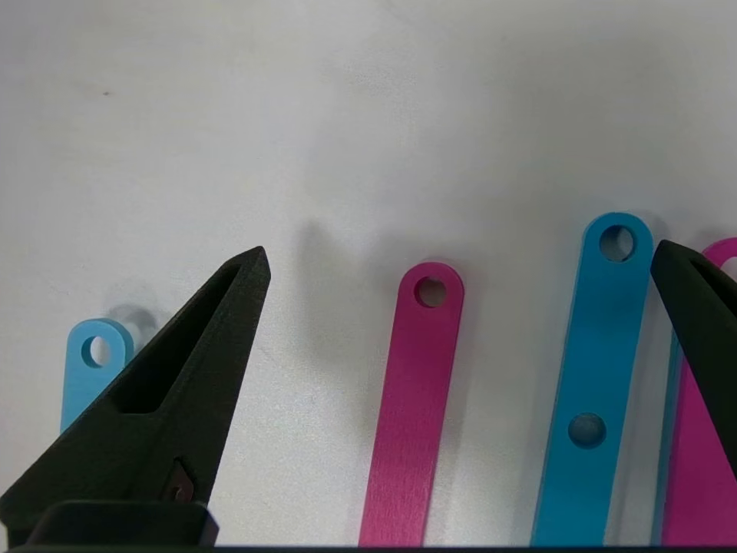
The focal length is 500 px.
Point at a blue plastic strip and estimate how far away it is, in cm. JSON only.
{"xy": [611, 281], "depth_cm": 13.4}
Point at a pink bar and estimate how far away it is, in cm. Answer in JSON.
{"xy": [427, 325], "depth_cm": 13.9}
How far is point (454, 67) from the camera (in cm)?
14.7
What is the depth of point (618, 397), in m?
0.133
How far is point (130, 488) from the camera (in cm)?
6.4
